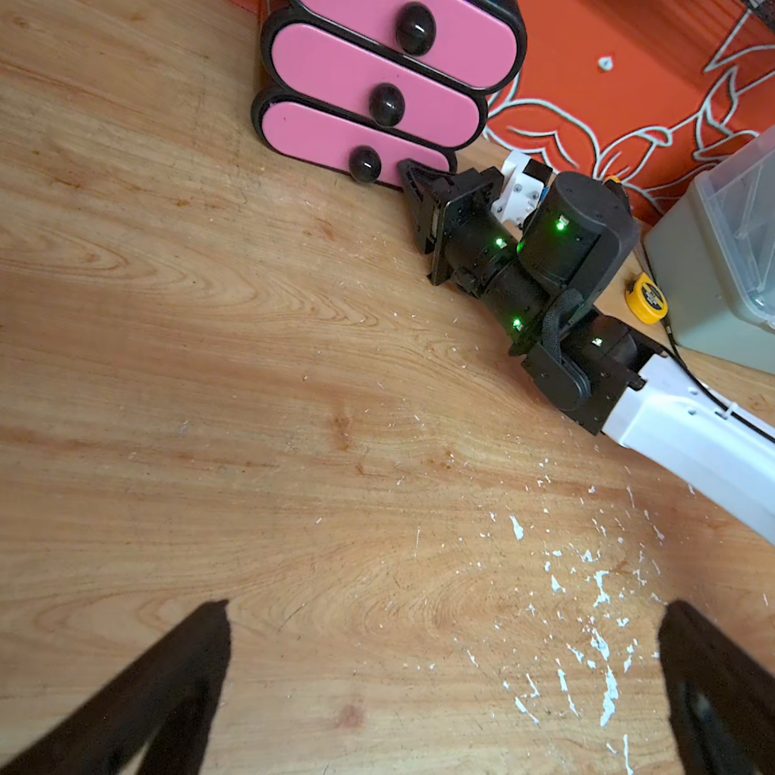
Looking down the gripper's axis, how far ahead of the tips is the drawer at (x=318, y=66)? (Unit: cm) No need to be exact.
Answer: Around 34 cm forward.
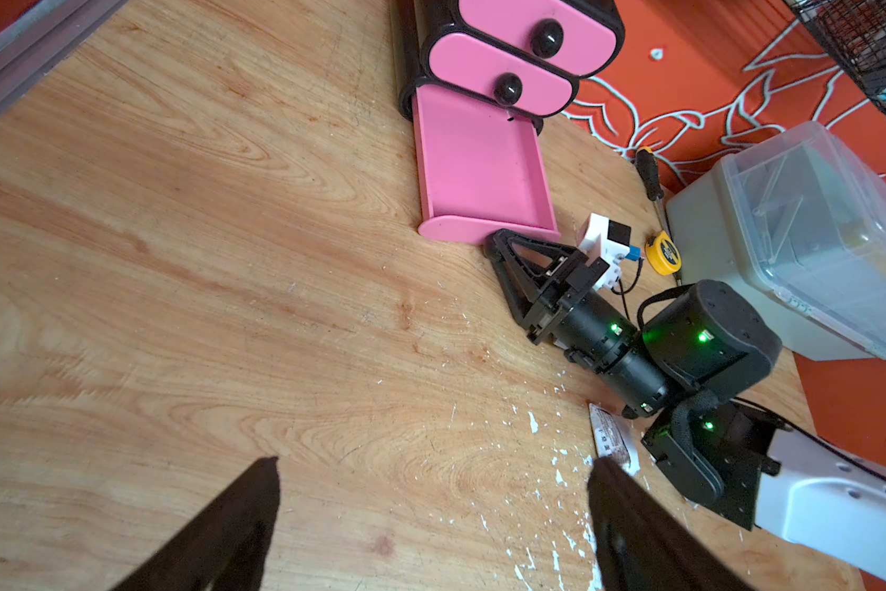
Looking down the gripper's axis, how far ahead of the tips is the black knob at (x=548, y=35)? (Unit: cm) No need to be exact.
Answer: Around 33 cm forward.
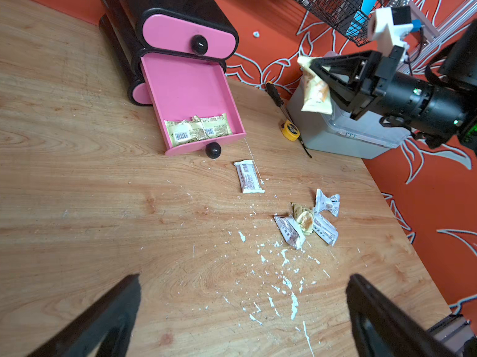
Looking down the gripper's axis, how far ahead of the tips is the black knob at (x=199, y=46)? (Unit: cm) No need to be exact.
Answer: Around 36 cm forward.
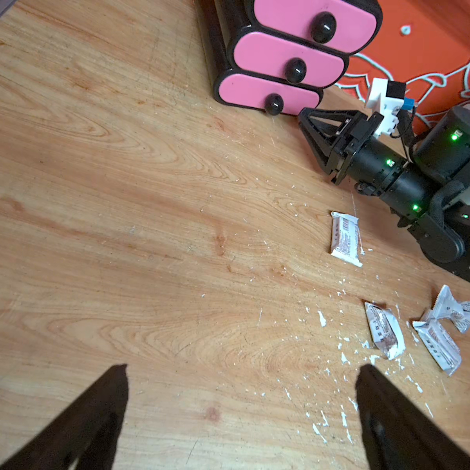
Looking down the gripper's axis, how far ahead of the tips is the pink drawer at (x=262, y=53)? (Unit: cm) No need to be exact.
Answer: Around 36 cm forward.
